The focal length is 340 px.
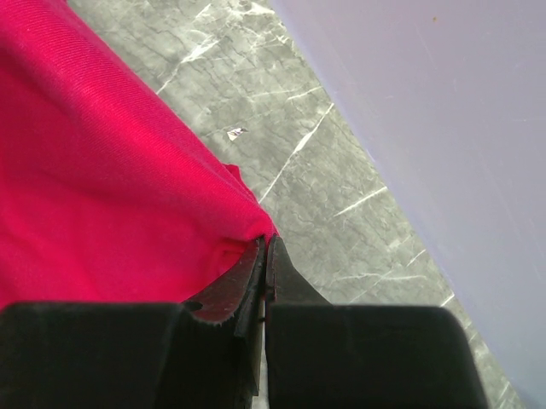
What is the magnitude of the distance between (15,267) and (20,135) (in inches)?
2.68

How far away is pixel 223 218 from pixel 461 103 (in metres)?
0.209

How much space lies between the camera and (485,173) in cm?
27.9

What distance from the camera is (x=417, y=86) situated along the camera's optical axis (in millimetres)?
258

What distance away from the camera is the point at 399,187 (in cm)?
31.0

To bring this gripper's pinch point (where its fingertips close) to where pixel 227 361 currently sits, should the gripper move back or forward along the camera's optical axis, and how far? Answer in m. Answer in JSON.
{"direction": "back", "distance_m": 0.094}

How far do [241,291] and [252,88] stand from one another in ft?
0.633

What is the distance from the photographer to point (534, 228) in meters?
0.289

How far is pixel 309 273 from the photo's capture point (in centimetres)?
26.6

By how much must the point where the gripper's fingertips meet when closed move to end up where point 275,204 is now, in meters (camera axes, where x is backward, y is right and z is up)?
(-0.103, 0.002, 0.017)

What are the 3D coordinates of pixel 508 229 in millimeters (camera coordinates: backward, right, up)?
(-299, 205, -24)

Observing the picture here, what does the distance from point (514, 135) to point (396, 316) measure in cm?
28.4

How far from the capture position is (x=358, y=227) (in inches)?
11.54

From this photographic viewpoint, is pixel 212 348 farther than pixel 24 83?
No

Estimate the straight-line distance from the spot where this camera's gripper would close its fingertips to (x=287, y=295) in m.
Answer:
0.067

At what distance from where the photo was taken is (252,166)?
24.4 cm

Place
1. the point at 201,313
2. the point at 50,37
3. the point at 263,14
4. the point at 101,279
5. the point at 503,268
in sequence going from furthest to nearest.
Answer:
the point at 503,268, the point at 263,14, the point at 101,279, the point at 50,37, the point at 201,313

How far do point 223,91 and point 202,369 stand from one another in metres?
0.216

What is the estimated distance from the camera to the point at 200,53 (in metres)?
0.227

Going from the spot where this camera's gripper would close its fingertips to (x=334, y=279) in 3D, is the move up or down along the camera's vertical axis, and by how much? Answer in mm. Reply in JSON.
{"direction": "down", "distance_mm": 45}

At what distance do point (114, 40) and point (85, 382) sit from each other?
222 millimetres

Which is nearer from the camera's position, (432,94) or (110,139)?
(110,139)

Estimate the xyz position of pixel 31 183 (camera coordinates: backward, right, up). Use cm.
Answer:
(-17.1, -12.8, 1.0)

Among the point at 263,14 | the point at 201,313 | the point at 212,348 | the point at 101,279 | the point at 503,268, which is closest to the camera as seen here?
the point at 212,348

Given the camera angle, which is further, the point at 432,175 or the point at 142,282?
the point at 432,175

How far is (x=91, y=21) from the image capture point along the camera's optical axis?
195 millimetres

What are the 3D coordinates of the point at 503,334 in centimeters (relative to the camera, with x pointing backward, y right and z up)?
(-36.8, 24.8, -14.6)
